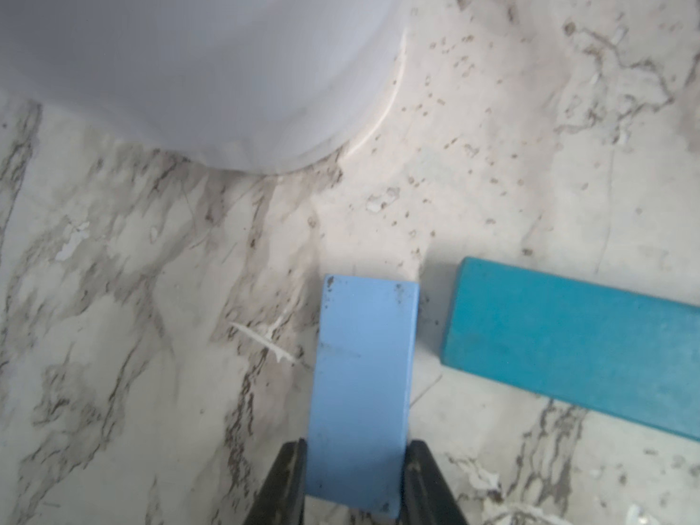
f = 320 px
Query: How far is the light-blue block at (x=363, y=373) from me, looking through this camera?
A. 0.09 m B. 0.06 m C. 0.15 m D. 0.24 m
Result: A. 0.09 m
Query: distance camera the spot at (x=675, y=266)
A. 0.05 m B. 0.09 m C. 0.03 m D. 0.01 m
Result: B. 0.09 m
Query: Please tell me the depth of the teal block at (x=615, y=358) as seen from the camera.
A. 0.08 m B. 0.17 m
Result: A. 0.08 m
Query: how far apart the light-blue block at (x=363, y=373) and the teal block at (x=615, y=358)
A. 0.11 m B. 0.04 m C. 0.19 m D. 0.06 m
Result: D. 0.06 m
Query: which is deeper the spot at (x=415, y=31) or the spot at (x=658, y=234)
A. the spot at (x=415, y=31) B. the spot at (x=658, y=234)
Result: A. the spot at (x=415, y=31)
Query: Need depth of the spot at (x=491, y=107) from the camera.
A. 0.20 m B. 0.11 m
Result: B. 0.11 m
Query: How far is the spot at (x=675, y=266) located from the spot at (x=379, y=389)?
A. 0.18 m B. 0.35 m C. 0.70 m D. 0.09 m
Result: D. 0.09 m
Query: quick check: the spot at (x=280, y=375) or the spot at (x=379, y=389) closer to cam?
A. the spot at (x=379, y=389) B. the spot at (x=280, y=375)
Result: A. the spot at (x=379, y=389)
